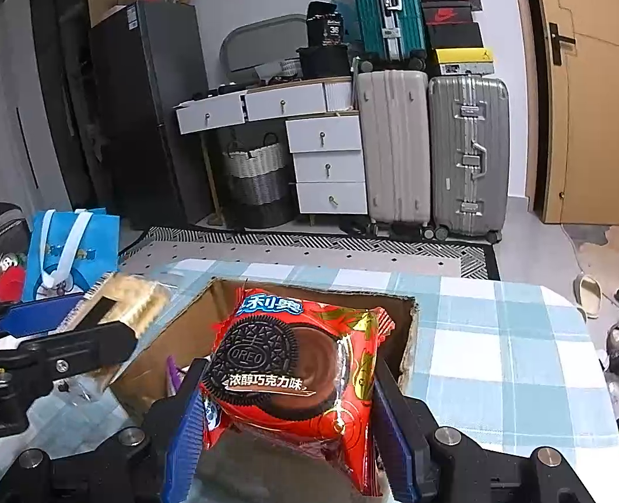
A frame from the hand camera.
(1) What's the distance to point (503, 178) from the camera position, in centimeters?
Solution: Maybe 154.2 cm.
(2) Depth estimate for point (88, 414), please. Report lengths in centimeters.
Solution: Somewhere near 34.6 cm.
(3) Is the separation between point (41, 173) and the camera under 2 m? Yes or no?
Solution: no
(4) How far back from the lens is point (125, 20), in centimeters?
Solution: The depth is 170.5 cm.
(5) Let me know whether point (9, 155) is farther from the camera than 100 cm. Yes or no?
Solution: yes
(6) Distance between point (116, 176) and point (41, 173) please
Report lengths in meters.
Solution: roughly 1.089 m
